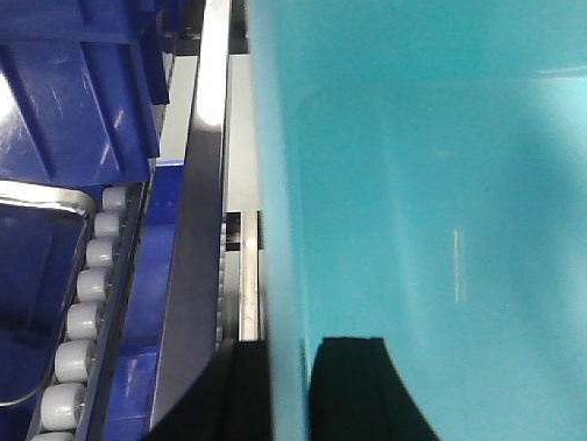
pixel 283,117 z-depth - 26 cm
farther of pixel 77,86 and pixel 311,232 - pixel 77,86
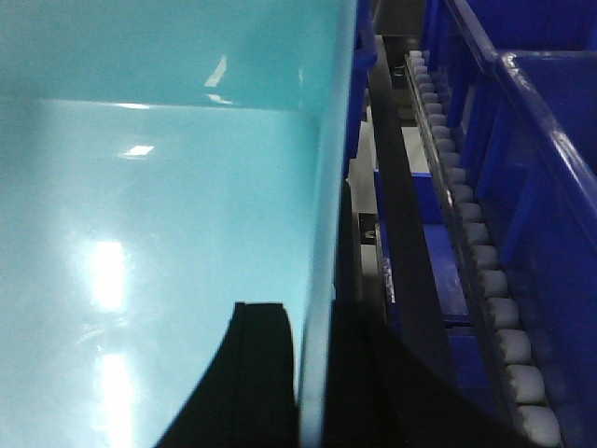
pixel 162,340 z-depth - 20 cm
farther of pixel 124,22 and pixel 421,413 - pixel 124,22
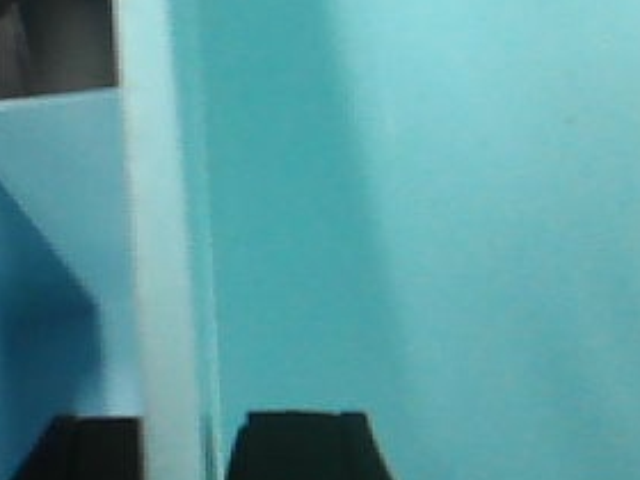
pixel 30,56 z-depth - 61 cm
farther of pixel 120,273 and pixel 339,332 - pixel 120,273
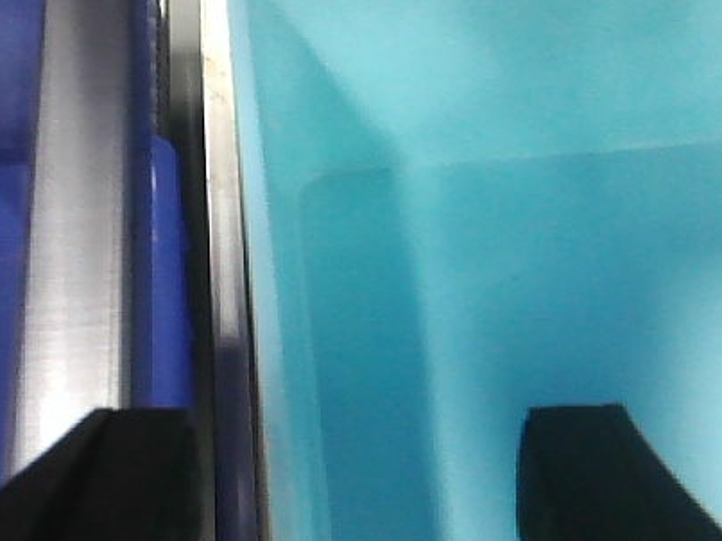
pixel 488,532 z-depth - 25 cm
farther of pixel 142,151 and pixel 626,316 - pixel 142,151
